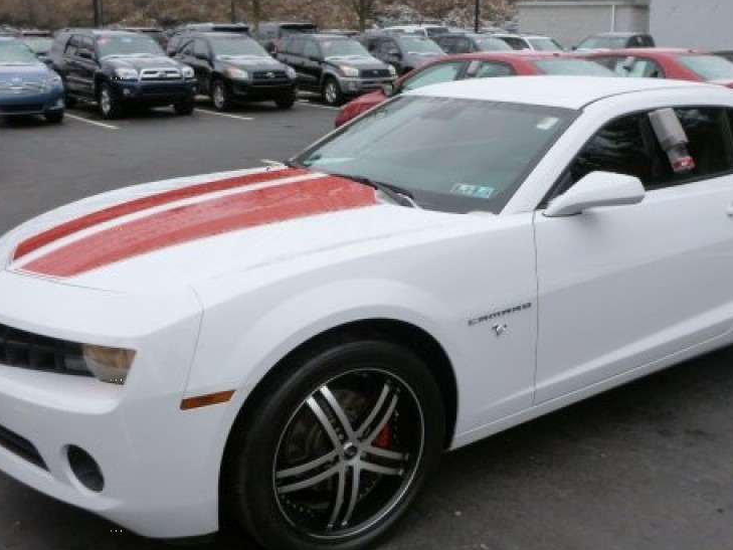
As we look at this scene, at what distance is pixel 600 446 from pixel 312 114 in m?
15.4

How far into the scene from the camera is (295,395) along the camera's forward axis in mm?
2600

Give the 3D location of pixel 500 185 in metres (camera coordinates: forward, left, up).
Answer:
(3.29, -0.52, 0.35)

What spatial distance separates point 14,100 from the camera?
49.2 ft

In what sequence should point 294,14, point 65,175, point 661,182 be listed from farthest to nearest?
point 294,14, point 65,175, point 661,182

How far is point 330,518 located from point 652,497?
4.08 ft

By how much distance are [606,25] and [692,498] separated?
3621 centimetres

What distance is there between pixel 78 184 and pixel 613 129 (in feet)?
26.2

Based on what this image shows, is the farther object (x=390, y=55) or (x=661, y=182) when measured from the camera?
(x=390, y=55)

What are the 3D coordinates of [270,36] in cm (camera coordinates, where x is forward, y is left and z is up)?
(2970, 326, 819)

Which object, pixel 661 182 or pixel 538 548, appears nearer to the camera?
pixel 538 548

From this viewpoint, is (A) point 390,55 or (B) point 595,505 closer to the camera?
(B) point 595,505

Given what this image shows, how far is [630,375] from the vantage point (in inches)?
140

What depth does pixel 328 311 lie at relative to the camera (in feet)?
8.58

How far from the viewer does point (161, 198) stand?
144 inches

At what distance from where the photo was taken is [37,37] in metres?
25.6

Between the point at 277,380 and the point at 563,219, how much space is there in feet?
4.23

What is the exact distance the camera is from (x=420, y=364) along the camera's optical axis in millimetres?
2860

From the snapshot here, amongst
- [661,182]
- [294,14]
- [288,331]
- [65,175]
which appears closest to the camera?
[288,331]

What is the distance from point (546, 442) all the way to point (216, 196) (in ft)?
5.67

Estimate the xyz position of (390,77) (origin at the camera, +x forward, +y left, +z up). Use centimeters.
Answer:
(1968, -56, 452)

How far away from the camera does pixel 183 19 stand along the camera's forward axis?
56250 mm

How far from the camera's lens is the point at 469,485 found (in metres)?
3.33
